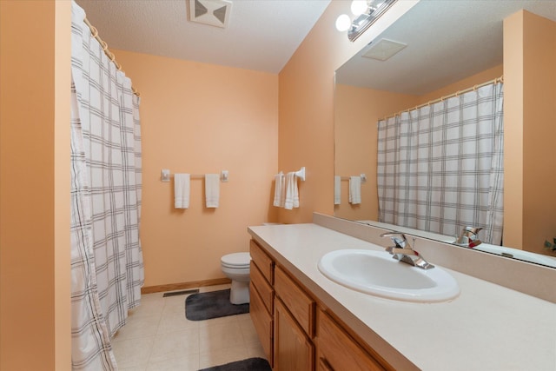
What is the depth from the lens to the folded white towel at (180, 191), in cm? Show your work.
Opposite edges: (182, 173), (182, 209)
Actual size across the line of sight ~ 36.9 cm
Apparent size = 209 - 173 = 36 px
Focal length ~ 230 px
Depth = focal length * actual size / apparent size = 230 * 36.9 / 36 = 235.8 cm
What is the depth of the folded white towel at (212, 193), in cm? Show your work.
Opposite edges: (212, 173), (212, 208)
Actual size across the line of sight ~ 37.1 cm
Apparent size = 208 - 173 = 35 px
Depth = focal length * actual size / apparent size = 230 * 37.1 / 35 = 243.8 cm
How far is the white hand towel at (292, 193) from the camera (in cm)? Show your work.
Opposite edges: (291, 172), (291, 209)
Actual size across the line of sight ~ 34.8 cm
Apparent size = 209 - 172 = 37 px
Depth = focal length * actual size / apparent size = 230 * 34.8 / 37 = 216.3 cm
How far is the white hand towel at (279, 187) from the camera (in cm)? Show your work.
Opposite edges: (280, 172), (278, 207)
Actual size across the line of sight ~ 36.2 cm
Apparent size = sqrt((280 - 278)**2 + (207 - 172)**2) = 35 px
Depth = focal length * actual size / apparent size = 230 * 36.2 / 35 = 237.9 cm
